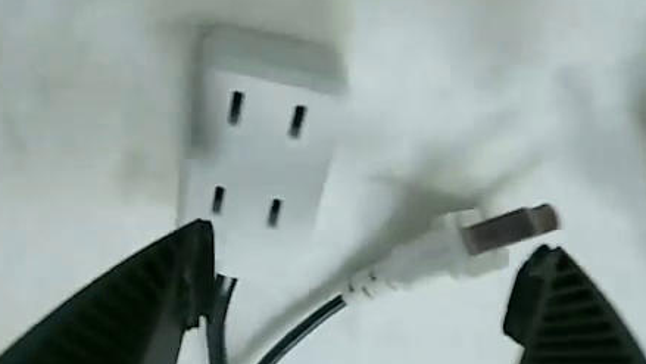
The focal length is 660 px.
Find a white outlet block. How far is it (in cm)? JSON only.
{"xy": [270, 92], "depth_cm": 13.5}
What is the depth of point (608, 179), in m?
0.155
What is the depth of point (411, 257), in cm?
16.4
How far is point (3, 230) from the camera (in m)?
0.179
